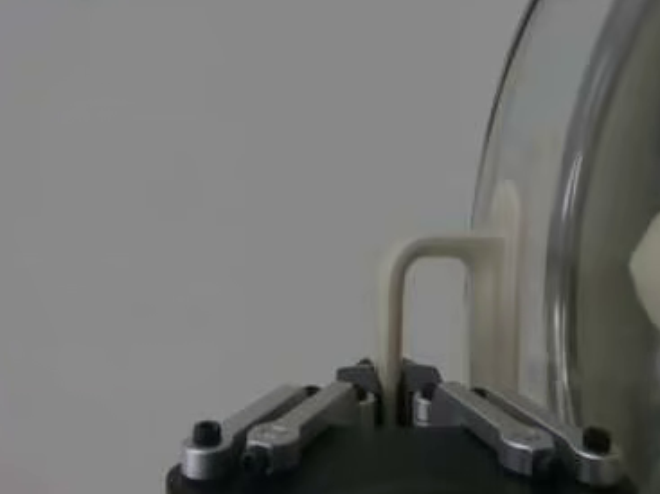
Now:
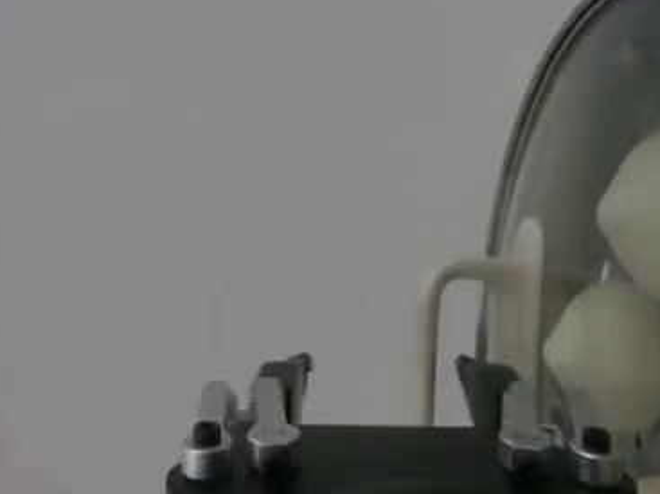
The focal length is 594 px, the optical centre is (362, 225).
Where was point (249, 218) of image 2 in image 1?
[292, 144]
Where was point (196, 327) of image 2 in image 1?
[237, 256]
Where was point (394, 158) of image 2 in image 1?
[446, 85]
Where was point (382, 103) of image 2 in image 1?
[435, 25]
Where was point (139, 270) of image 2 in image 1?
[178, 194]
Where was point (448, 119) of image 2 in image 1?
[505, 44]
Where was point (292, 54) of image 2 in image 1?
out of view
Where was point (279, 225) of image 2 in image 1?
[324, 152]
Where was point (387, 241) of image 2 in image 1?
[436, 172]
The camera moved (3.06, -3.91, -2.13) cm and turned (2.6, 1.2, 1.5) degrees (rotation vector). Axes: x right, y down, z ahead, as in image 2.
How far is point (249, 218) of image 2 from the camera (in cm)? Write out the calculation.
In image 1: (292, 144)
Lens distortion: small
With the camera's turn undone = (292, 144) rotated by (-2.6, -1.2, -1.5) degrees = (278, 173)
Parallax in y = 173 - 218 = -45 px
Pixels from centre = 173 - 225 = -52 px
Depth = (focal length × move down - pixels from centre × move ahead) / parallax = (594 × (-3.91) - (-52) × (-2.13)) / (-45) = (-2322.54 - 110.76) / (-45) = -2433.3 / (-45) = 54.1 cm
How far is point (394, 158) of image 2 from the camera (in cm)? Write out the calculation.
In image 1: (446, 85)
Lens distortion: small
With the camera's turn undone = (446, 85) rotated by (-2.6, -1.2, -1.5) degrees = (429, 112)
Parallax in y = 112 - 158 = -46 px
Pixels from centre = 112 - 225 = -113 px
Depth = (focal length × move down - pixels from centre × move ahead) / parallax = (594 × (-3.91) - (-113) × (-2.13)) / (-46) = (-2322.54 - 240.69) / (-46) = -2563.23 / (-46) = 55.7 cm
